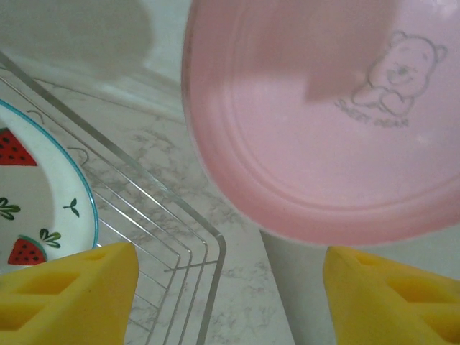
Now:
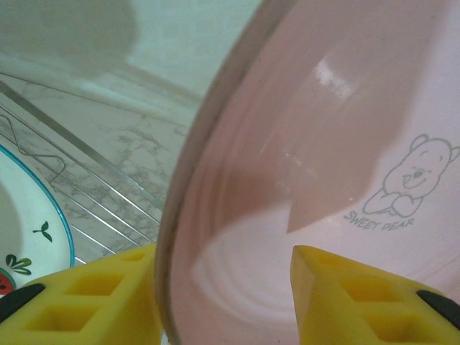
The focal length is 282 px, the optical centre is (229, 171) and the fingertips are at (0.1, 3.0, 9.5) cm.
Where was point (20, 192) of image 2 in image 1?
[54, 171]
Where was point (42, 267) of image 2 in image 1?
[69, 240]
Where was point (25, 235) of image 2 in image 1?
[57, 211]
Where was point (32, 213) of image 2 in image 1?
[63, 191]
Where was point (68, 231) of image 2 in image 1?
[94, 206]
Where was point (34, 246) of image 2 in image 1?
[64, 221]
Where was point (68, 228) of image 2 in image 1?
[94, 203]
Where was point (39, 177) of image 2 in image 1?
[70, 155]
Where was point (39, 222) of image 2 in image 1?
[69, 199]
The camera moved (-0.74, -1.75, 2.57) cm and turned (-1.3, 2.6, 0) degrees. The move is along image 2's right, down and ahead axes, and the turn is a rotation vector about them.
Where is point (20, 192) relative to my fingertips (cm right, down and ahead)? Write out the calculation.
In image 1: (54, 171)
Lens distortion: small
Corrected for the turn = (54, 171) rotated by (1.3, -2.6, 0) degrees = (36, 165)
Shift in y = 165 − 192 = -27 px
Pixels from centre = 165 − 171 = -6 px
Depth = (focal length × move down − pixels from centre × move ahead) / shift = (282 × (-1.75) − (-6) × 2.57) / (-27) = (-493.5 − (-15.42)) / (-27) = -478.08 / (-27) = 17.7 cm
Right of the camera ≈ -13.3 cm
Down from the camera ≈ 1.4 cm
Offset = (right, down, depth) − fingertips = (-13.3, 1.4, 17.7) − (0.1, 3.0, 9.5) = (-13.4, -1.6, 8.2) cm
Is that point where the fingertips would close? no
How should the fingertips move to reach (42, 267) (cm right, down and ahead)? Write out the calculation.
In image 1: (69, 240)
Lens distortion: small
Corrected for the turn = (69, 240) rotated by (1.3, -2.6, 0) degrees = (53, 235)
Shift in y = 235 − 267 = -32 px
Pixels from centre = 235 − 171 = 64 px
Depth = (focal length × move down − pixels from centre × move ahead) / shift = (282 × (-1.75) − 64 × 2.57) / (-32) = (-493.5 − 164.48) / (-32) = -657.98 / (-32) = 20.6 cm
Right of the camera ≈ -13.8 cm
Down from the camera ≈ 7.1 cm
Offset = (right, down, depth) − fingertips = (-13.8, 7.1, 20.6) − (0.1, 3.0, 9.5) = (-13.9, 4.1, 11.1) cm
Is that point where the fingertips would close? no
